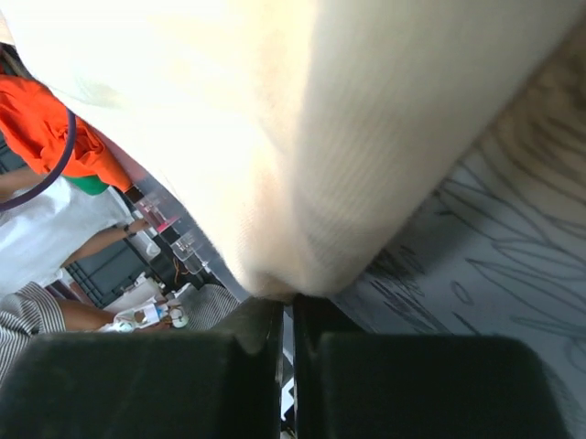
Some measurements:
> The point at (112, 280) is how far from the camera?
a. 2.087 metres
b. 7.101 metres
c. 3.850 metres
a.
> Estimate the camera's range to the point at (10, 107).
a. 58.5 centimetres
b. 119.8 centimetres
a.
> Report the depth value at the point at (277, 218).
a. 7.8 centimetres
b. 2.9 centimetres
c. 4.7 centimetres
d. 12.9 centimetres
a.
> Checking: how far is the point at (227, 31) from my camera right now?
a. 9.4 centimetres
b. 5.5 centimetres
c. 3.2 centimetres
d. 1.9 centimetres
b.
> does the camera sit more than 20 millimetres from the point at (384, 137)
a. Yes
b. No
a.
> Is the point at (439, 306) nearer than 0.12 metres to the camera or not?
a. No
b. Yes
b.
